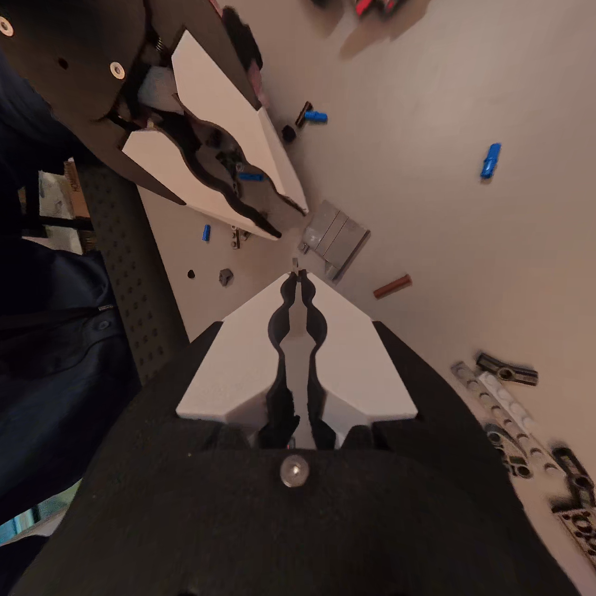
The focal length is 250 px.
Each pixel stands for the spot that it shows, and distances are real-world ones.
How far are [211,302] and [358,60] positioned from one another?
225 mm

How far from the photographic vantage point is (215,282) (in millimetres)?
252

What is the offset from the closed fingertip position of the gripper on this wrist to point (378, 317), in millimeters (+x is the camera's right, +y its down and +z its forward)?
(53, 28, 14)

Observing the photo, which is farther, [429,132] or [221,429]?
[429,132]

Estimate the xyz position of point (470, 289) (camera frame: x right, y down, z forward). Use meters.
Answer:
(0.095, -0.005, 0.138)

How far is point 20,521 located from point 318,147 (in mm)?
3504

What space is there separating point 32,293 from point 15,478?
0.666ft

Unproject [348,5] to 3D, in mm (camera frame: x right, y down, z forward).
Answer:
(32, -186, 159)

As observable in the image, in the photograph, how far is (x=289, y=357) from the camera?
8.25 inches

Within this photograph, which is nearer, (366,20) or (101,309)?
(366,20)

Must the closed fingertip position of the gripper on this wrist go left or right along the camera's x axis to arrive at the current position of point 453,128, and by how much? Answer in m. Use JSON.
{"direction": "right", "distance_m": 0.084}

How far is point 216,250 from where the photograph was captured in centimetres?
24.7

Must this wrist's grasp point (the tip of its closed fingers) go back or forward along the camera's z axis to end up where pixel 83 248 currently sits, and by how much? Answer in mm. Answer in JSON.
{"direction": "forward", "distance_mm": 1498}

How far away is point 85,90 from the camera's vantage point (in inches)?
4.71

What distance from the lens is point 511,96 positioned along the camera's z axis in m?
0.12

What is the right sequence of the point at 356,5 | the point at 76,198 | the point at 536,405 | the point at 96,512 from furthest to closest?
the point at 76,198
the point at 356,5
the point at 536,405
the point at 96,512

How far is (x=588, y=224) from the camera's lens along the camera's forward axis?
0.366ft

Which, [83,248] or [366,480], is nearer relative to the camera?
[366,480]

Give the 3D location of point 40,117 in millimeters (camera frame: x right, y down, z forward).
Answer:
(-276, -193, 267)

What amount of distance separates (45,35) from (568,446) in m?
0.30

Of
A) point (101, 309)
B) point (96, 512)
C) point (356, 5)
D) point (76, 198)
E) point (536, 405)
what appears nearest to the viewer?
point (96, 512)

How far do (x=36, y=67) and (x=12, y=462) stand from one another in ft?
1.05

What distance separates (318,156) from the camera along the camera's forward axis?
0.18 metres

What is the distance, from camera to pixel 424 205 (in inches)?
5.75

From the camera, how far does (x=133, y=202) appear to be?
30.6cm

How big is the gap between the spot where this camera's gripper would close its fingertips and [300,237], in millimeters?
52

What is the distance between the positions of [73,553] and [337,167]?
198 mm
